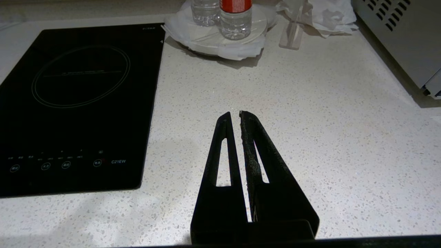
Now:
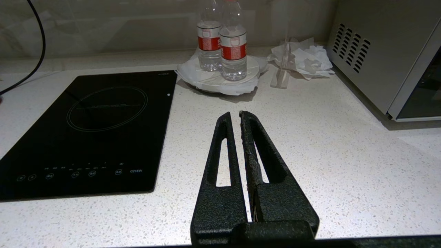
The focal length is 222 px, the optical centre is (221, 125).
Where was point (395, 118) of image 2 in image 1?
[433, 95]
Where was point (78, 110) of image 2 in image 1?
[46, 79]
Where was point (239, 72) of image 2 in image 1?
[242, 28]
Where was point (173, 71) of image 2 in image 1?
[160, 25]
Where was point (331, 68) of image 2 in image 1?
[355, 22]
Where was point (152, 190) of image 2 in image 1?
[139, 186]
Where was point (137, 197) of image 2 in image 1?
[121, 195]
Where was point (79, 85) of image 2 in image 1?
[45, 43]
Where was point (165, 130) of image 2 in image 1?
[153, 106]
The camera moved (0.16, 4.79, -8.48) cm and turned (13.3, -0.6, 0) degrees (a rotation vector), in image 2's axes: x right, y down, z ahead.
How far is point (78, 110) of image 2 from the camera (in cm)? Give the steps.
Same point in image 1: (46, 79)
Lens distortion: small
Corrected for the turn = (46, 79) rotated by (-13.3, 0.6, 0) degrees = (53, 131)
Shift in x = 53 - 78 = -25 px
Pixels from centre = 53 - 221 = -168 px
Depth = (focal length · move right - pixels from centre · move ahead) / shift = (222 · 0.16 - (-168) · (-8.48)) / (-25) = (35.52 - 1424.64) / (-25) = -1389.12 / (-25) = 55.6 cm
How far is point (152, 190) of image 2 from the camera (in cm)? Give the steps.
Same point in image 1: (139, 186)
Lens distortion: small
Corrected for the turn = (139, 186) rotated by (-13.3, 0.6, 0) degrees = (134, 246)
Shift in y = 246 - 190 = 56 px
Pixels from centre = 246 - 125 = 121 px
Depth = (focal length · move down - pixels from centre · move ahead) / shift = (222 · 4.79 - 121 · (-8.48)) / 56 = (1063.38 - (-1026.08)) / 56 = 2089.46 / 56 = 37.3 cm
